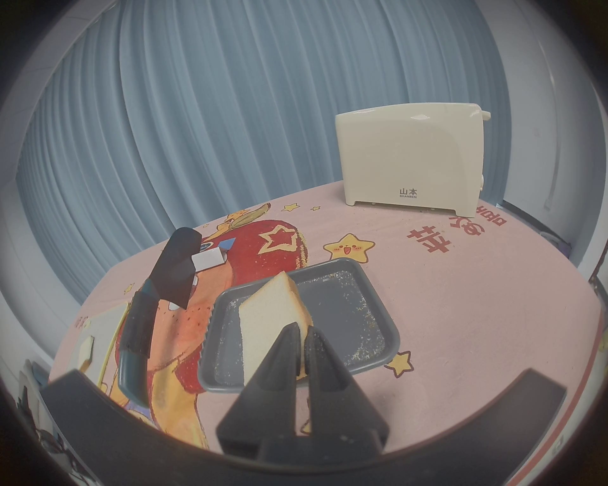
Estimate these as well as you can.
Give a pixel on a grey tray, and its distance along the optical axis in metres.
(x=361, y=315), 0.12m

